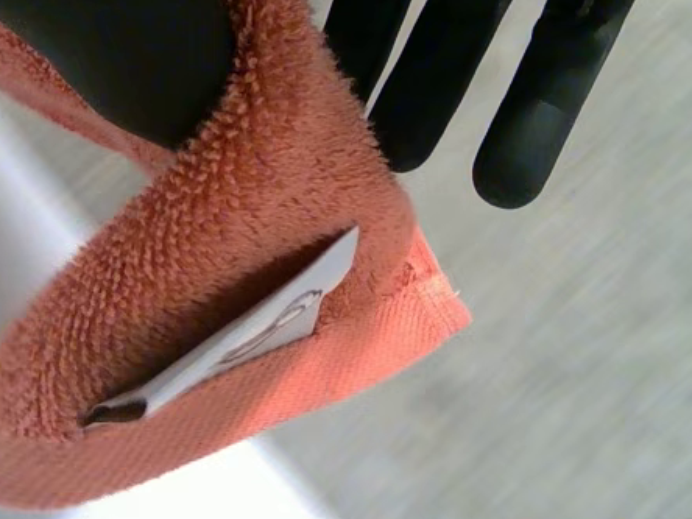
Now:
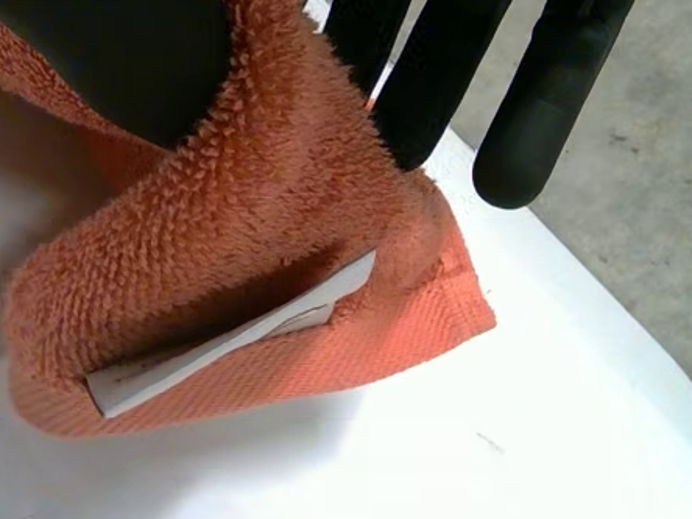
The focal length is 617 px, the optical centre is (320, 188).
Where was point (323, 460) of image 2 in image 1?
out of view
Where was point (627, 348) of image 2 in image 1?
out of view
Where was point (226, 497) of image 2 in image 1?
out of view
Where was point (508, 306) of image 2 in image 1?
out of view
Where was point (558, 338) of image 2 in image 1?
out of view
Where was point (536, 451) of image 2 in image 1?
out of view
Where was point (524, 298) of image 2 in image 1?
out of view
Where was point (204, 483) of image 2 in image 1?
out of view
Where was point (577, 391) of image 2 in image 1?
out of view
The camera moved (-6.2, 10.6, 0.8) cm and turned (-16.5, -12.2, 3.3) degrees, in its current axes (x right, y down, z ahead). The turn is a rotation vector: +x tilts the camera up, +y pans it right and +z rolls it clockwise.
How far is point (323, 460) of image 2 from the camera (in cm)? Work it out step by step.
Same point in image 1: out of view, so can't triangulate
Depth: about 19.3 cm
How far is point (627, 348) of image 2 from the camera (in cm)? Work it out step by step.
Same point in image 1: out of view, so can't triangulate
Depth: about 51.4 cm
